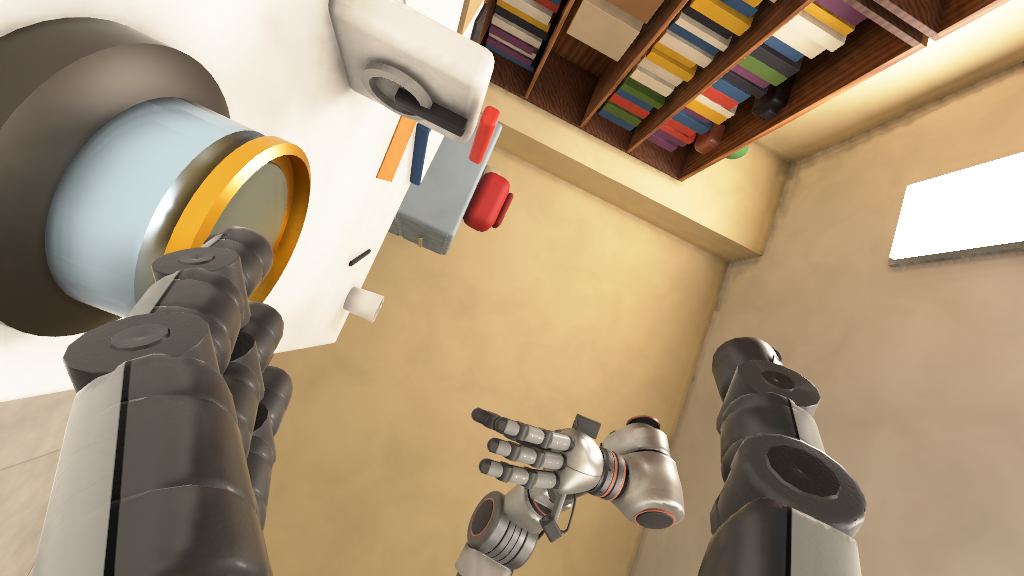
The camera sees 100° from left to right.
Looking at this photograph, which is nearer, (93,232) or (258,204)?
(93,232)

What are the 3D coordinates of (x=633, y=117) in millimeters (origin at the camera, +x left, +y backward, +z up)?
(-840, -2992, 1179)

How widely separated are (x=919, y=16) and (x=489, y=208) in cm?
195.5

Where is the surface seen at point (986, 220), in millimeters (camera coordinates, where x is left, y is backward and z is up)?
(-2207, -2013, 314)

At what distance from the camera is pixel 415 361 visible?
315.8cm

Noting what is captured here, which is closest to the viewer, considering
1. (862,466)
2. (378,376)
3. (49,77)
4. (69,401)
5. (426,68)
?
(49,77)

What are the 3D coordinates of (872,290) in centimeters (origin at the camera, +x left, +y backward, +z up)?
(-205.2, -246.3, -1.4)

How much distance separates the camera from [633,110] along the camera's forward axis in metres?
2.948

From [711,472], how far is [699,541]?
44.6 centimetres

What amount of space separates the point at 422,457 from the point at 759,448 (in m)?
3.318

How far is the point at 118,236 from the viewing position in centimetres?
17.2

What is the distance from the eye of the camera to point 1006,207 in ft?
6.429

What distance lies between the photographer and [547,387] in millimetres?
3354

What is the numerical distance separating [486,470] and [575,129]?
309.4 cm

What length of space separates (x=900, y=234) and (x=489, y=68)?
9.610 ft

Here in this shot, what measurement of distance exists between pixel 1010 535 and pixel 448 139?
283.6cm

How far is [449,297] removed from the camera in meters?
3.254

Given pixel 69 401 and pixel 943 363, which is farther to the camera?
pixel 943 363

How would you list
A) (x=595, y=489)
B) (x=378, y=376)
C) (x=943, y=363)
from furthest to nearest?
(x=378, y=376) → (x=943, y=363) → (x=595, y=489)

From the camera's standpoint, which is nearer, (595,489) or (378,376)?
(595,489)

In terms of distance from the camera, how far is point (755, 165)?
3.505 m

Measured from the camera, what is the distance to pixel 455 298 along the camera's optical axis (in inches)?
128.47

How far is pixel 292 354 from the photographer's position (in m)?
2.986
